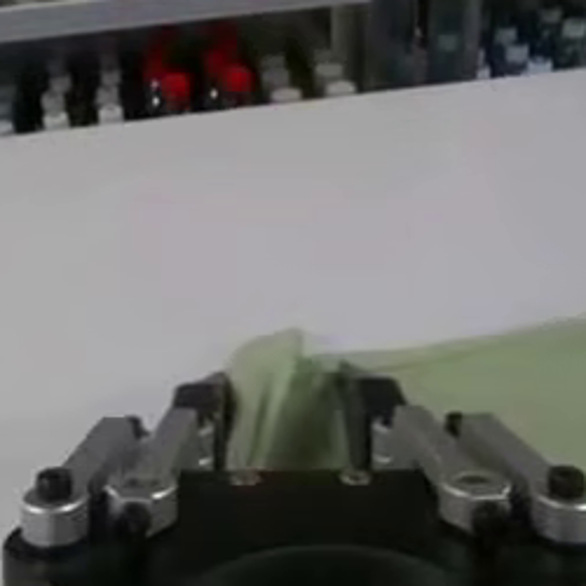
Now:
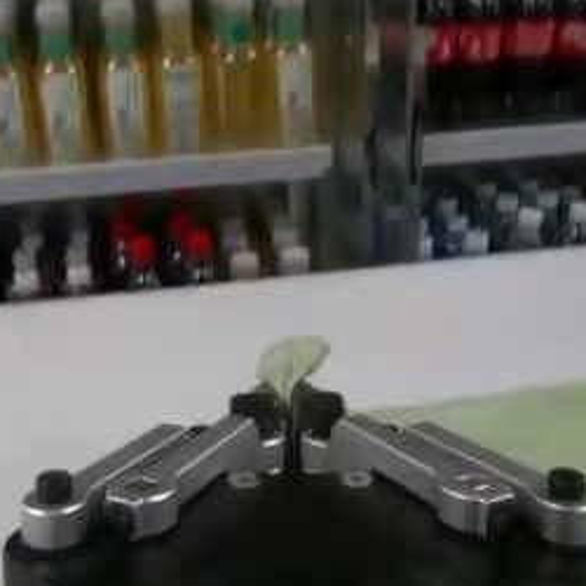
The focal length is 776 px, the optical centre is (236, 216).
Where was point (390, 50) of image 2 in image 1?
out of view
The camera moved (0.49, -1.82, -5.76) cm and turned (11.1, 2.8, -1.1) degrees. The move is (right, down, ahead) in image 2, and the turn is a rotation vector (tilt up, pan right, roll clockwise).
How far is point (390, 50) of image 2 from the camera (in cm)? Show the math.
Same point in image 1: out of view, so can't triangulate
Depth ≈ 87.8 cm
